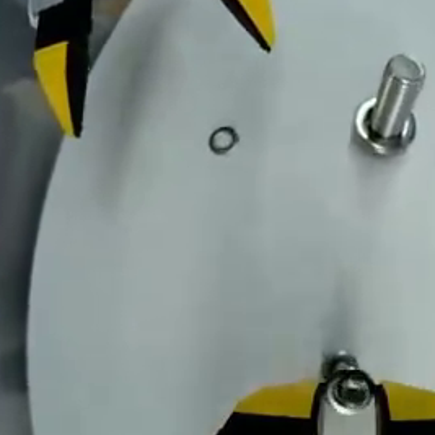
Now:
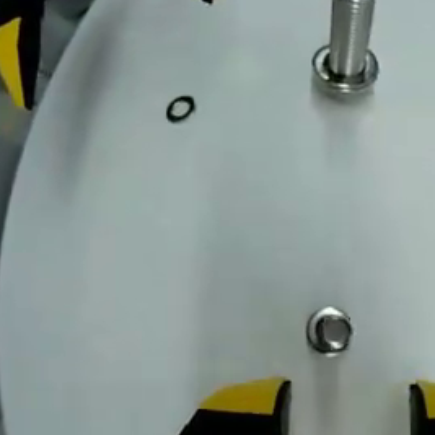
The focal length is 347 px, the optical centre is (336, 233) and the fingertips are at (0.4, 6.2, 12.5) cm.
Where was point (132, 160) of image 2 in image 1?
[173, 185]
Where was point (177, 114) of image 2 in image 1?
[219, 145]
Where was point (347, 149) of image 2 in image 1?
[379, 203]
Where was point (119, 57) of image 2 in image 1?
[162, 68]
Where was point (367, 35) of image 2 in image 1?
[411, 104]
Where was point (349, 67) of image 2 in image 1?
[389, 130]
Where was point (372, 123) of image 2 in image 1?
[404, 179]
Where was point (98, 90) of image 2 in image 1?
[139, 101]
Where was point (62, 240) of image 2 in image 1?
[100, 252]
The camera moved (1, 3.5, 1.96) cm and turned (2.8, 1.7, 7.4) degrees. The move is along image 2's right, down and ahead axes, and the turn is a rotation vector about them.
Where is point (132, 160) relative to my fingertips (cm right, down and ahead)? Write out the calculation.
Same point in image 1: (173, 185)
Lens distortion: too large to triangulate
Depth ≈ 16.8 cm
Right of the camera ≈ -11.5 cm
Down from the camera ≈ -4.1 cm
Offset = (right, down, depth) − fingertips = (-11.5, -4.1, 16.8) − (0.4, 6.2, 12.5) = (-11.9, -10.3, 4.3) cm
Would the fingertips close on that exact spot? no
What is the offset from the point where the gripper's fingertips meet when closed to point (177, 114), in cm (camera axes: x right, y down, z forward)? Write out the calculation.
Same point in image 1: (219, 145)
Lens distortion: too large to triangulate
Depth ≈ 17.7 cm
Right of the camera ≈ -9.2 cm
Down from the camera ≈ -6.9 cm
Offset = (right, down, depth) − fingertips = (-9.2, -6.9, 17.7) − (0.4, 6.2, 12.5) = (-9.6, -13.1, 5.2) cm
Would the fingertips close on that exact spot? no
